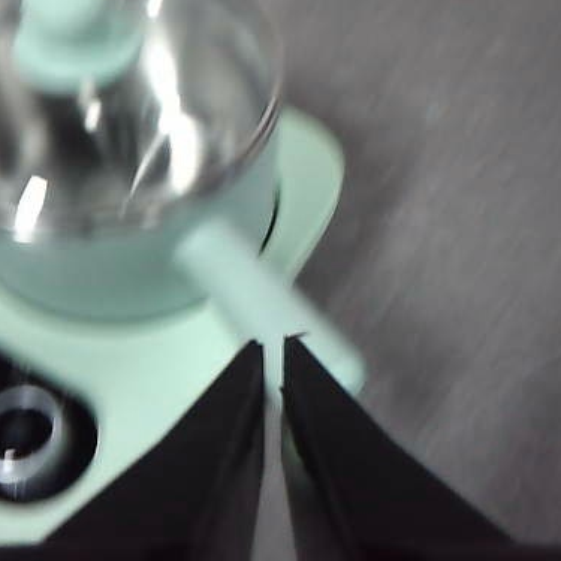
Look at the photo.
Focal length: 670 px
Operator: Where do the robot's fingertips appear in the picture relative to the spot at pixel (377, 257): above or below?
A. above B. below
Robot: B
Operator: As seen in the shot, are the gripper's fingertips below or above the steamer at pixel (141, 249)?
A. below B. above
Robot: A
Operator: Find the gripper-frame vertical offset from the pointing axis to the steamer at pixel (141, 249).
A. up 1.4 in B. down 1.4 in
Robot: B
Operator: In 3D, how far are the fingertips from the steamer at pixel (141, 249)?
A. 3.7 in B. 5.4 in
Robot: B
